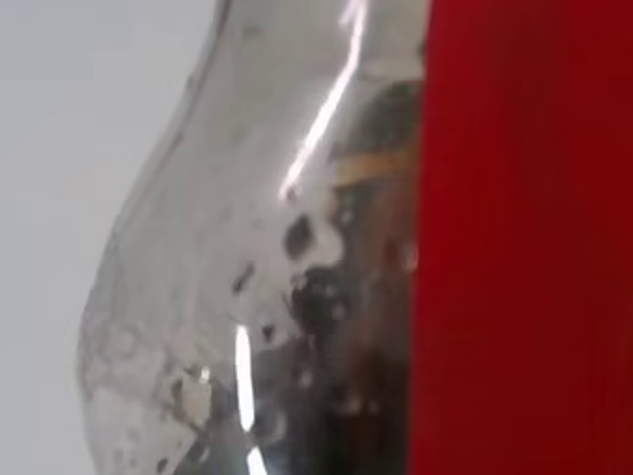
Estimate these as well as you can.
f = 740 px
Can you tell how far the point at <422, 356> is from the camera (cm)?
Measured from the camera, the point at <422, 356> is 10.1 cm away.
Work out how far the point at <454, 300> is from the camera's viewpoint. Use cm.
Looking through the camera, the point at <454, 300> is about 12.6 cm away.
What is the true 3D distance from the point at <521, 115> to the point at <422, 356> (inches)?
The distance of the point at <521, 115> from the point at <422, 356> is about 3.5 in.
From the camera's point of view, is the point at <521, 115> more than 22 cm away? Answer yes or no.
no
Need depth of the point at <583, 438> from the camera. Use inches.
The point at <583, 438> lies at roughly 3.8 in from the camera.
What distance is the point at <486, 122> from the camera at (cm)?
Looking through the camera, the point at <486, 122> is about 17.0 cm away.
